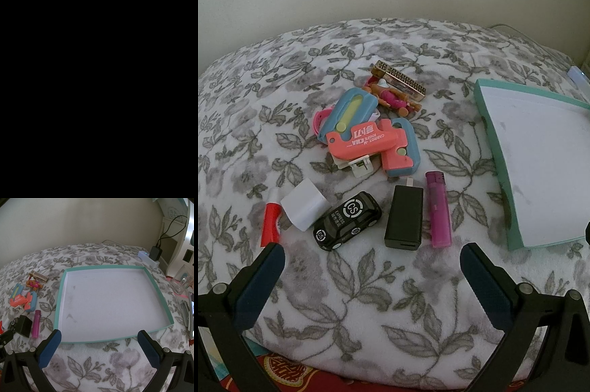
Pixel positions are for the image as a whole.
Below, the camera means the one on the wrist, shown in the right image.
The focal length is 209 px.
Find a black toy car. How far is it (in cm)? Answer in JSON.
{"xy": [347, 220], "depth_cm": 18.8}
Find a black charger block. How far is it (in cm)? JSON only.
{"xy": [404, 213], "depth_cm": 17.1}
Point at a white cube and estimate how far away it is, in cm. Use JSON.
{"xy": [304, 204], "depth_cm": 19.8}
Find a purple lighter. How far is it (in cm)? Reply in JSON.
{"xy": [437, 210], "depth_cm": 19.8}
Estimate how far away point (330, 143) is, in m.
0.203
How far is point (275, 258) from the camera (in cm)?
9.5
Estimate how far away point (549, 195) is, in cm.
18.7
